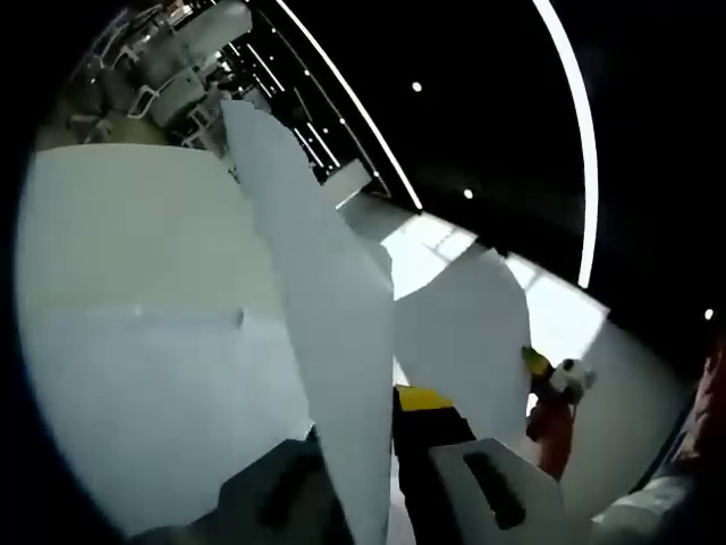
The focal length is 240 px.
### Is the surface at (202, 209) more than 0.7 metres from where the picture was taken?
Nope.

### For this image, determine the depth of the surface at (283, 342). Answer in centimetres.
32.4 centimetres.

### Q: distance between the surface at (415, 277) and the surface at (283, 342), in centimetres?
352.7 centimetres.

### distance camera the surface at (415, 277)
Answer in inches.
149.2 inches.

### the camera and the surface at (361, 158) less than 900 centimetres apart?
Yep.

